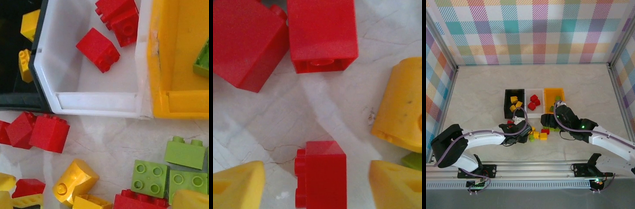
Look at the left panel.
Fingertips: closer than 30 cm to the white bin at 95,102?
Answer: Yes
